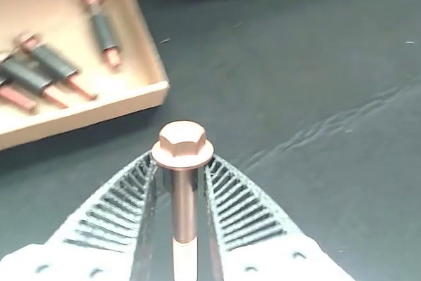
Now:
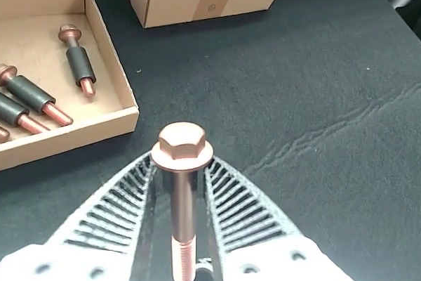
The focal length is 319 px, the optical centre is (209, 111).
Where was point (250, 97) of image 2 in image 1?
[282, 71]
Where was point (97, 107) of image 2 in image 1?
[124, 77]
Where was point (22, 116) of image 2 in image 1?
[46, 89]
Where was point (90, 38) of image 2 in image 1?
[114, 4]
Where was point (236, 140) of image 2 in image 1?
[265, 118]
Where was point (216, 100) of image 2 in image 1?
[245, 74]
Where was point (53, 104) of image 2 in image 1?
[77, 75]
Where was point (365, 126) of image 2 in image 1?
[402, 105]
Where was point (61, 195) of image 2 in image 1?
[88, 169]
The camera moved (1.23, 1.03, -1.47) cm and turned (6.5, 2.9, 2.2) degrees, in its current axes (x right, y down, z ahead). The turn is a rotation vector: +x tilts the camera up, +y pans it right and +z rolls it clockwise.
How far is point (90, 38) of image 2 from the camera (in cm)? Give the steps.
Match in image 1: (114, 4)
Lens distortion: small
Corrected for the turn = (114, 4) rotated by (-6.5, -2.9, -2.2) degrees = (96, 45)
Parallax in y = 45 − 38 = 7 px, too small to triangulate
Estimated depth ≈ 31.8 cm
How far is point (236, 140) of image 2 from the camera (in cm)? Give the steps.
Match in image 1: (265, 118)
Lens distortion: small
Corrected for the turn = (265, 118) rotated by (-6.5, -2.9, -2.2) degrees = (250, 152)
Parallax in x = 250 − 236 = 14 px
Pixels from centre = 250 − 209 = 41 px
Depth = (focal length × move right − pixels from centre × move ahead) / parallax = (319 × 1.23 − 41 × (-1.47)) / 14 = (392.37 − (-60.27)) / 14 = 452.64 / 14 = 32.3 cm
